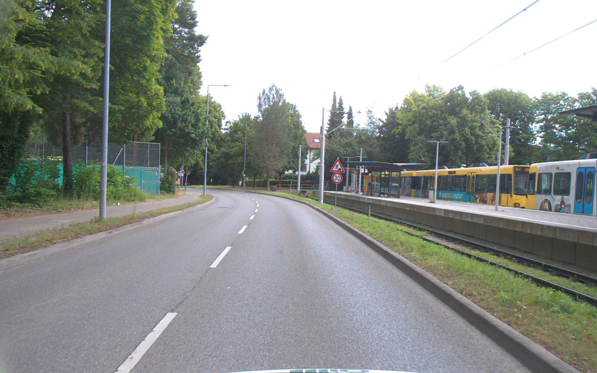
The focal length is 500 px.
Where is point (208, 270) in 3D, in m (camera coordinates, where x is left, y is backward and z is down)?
(1.65, -8.71, 1.44)

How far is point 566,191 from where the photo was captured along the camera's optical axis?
25844 mm

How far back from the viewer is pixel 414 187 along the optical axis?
1948 inches

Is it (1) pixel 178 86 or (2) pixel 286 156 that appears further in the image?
(2) pixel 286 156

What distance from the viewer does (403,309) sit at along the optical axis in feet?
20.3

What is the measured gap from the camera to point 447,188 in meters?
40.5

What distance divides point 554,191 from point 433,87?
174 ft

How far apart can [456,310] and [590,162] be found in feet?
67.1

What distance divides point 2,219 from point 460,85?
200ft

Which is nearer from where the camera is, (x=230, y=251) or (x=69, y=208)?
(x=230, y=251)

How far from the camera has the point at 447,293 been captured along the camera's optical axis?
21.6 ft

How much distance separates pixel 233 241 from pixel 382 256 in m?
4.39

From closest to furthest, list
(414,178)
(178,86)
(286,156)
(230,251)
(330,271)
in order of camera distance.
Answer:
(330,271)
(230,251)
(178,86)
(414,178)
(286,156)

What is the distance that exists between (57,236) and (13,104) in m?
3.19

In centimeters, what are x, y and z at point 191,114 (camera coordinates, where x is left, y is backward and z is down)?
(930, -4173, -548)

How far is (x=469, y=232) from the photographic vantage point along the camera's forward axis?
2259 centimetres

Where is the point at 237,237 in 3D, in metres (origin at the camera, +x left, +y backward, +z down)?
(1.84, -13.96, 1.43)

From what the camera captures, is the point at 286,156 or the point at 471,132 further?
the point at 286,156

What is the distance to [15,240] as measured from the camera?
1114 centimetres

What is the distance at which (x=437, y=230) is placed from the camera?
22764mm

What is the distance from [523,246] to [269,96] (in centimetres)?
5535

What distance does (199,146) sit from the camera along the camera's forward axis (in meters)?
42.7

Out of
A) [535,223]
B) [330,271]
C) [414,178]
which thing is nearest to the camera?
[330,271]
